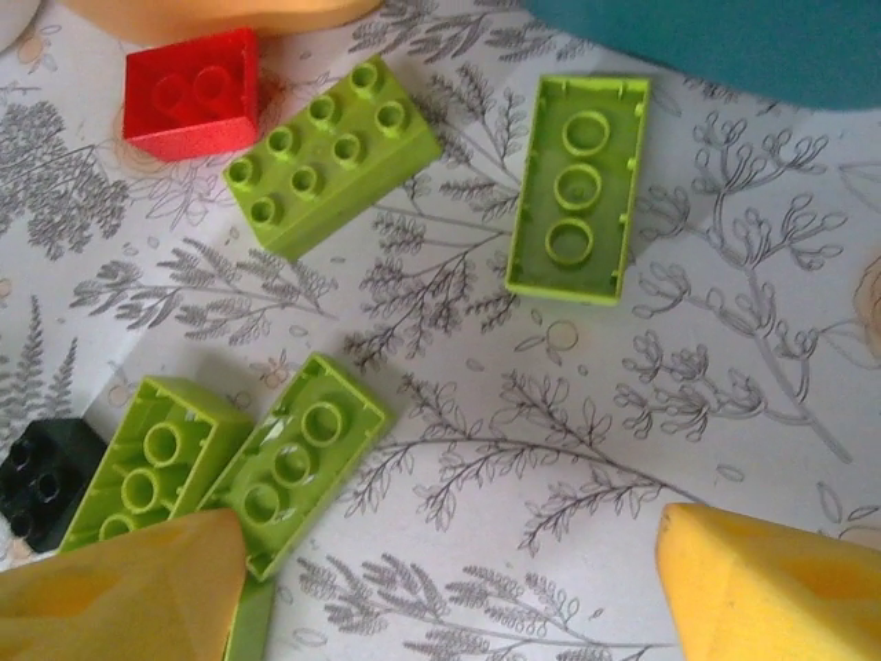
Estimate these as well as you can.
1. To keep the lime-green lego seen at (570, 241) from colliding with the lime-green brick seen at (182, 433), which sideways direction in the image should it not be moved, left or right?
left
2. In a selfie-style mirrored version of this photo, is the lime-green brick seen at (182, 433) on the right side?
yes
